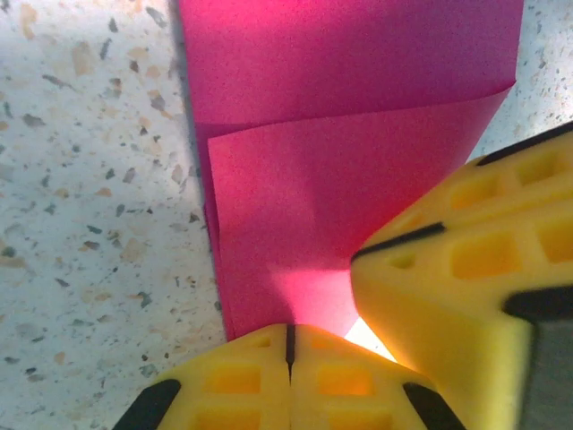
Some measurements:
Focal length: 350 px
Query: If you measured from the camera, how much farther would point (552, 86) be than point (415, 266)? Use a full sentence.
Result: Along the optical axis, point (552, 86) is offset behind point (415, 266) by 2.3 inches.
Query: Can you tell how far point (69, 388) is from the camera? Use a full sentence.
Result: The distance from the camera to point (69, 388) comes out to 2.8 inches.
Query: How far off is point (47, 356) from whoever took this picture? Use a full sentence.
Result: The photo places point (47, 356) at a depth of 2.7 inches.
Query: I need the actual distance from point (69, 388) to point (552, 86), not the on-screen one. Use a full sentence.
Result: distance from point (69, 388) to point (552, 86) is roughly 6.6 inches
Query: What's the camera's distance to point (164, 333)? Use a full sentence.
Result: The distance between the lens and point (164, 333) is 3.1 inches.
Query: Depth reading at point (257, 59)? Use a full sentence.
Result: Point (257, 59) has a depth from the camera of 2.8 inches.
